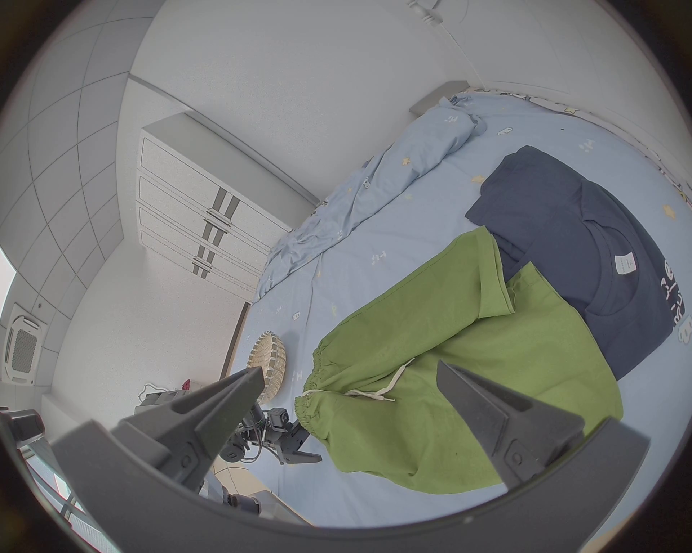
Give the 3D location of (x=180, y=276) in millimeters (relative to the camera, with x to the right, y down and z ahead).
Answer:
(-2089, -8, 1887)

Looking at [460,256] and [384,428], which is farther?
[460,256]

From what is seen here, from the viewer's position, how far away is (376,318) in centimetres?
40.3

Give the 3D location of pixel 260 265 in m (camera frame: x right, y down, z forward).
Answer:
(-0.861, -0.123, 1.789)

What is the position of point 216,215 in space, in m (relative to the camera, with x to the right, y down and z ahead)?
(-1.064, -0.509, 1.320)

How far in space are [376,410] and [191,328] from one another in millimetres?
2799

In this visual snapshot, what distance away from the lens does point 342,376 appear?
0.32 meters

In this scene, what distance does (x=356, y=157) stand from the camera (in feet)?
4.61

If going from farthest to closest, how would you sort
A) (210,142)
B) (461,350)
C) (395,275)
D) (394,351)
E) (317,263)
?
(210,142) > (317,263) > (395,275) > (394,351) > (461,350)

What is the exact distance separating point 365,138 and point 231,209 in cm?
120.0

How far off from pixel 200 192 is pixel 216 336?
1982 millimetres

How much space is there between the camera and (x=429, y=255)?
387 mm

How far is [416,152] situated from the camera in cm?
53.0

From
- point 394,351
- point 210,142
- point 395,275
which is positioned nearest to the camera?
point 394,351

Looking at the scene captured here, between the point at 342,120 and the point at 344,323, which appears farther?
the point at 342,120

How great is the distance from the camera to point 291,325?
0.70m

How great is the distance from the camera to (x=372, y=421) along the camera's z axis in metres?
0.24

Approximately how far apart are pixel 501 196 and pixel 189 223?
2074 millimetres

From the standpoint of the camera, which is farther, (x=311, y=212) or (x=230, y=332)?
(x=230, y=332)

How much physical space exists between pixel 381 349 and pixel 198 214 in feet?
5.86

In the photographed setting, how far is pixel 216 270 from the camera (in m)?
1.87

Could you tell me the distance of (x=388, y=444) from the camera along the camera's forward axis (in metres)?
0.21

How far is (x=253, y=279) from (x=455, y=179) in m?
2.07
